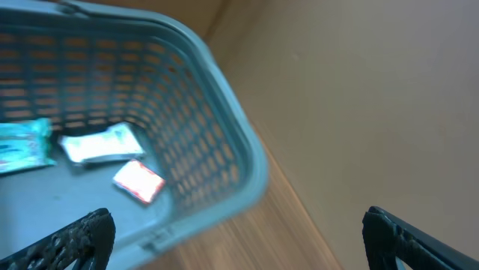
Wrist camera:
(1) How far back from the lens is the small red packet at <138, 182>? Answer in cm. Number only.
Solution: 44.3
(2) I'd like to know the distance between the small red packet at <138, 182> and the white packet at <98, 145>. Answer in cm. Number only.
Solution: 9.9
(3) Length of the small red packet at <138, 182>? Answer in cm. Number only.
Solution: 8.0
